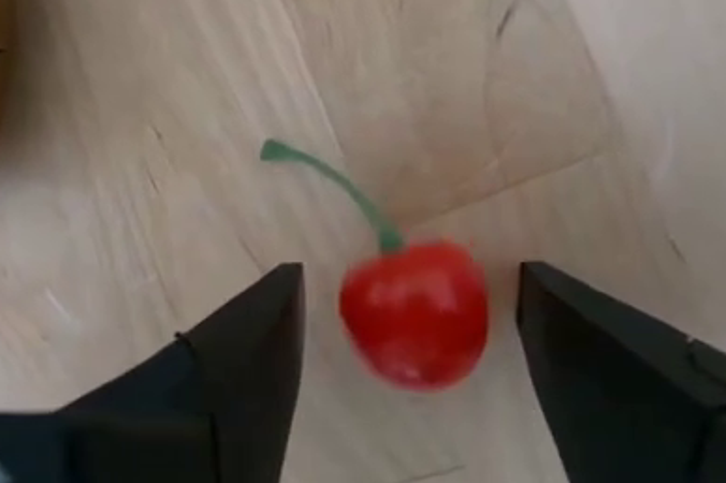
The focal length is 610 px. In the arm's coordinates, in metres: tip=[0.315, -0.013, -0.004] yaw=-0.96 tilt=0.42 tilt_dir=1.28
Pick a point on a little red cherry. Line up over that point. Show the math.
Little red cherry: at (410, 307)
Where the gripper would land: (411, 287)
Gap right in the image ≈ 0.002 m
Gap up in the image ≈ -0.001 m
Image right, in the arm's axes = (cos(yaw), sin(yaw)) = (cos(-0.96), sin(-0.96)) = (0.574, -0.819)
Image up, in the arm's axes = (-sin(yaw), cos(yaw)) = (0.819, 0.574)
Move = gap right · image right + gap up · image up = 0.002 · (0.574, -0.819) + (-0.001) · (0.819, 0.574) = (0.000, -0.002) m
New position = tip + move = (0.315, -0.013) + (0.000, -0.002) = (0.315, -0.015) m
Length of the move = √(0.000² + (-0.002)²) = 0.002 m
Lined up to begin with (within 0.02 m)? 0.002 < 0.02, so yes
